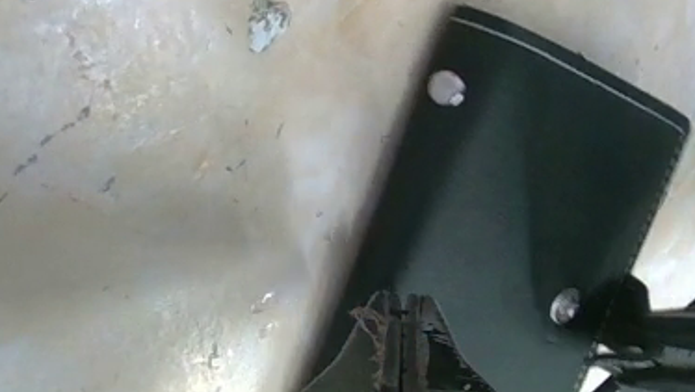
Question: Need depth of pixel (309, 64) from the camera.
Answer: 0.141m

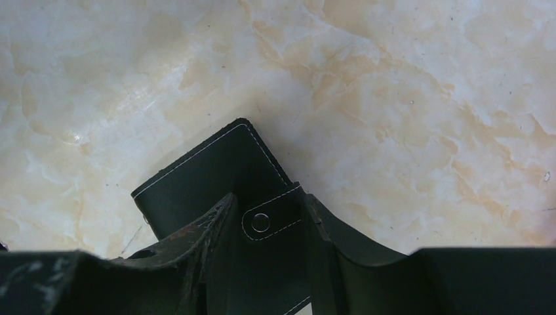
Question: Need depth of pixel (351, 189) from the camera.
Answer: 0.172m

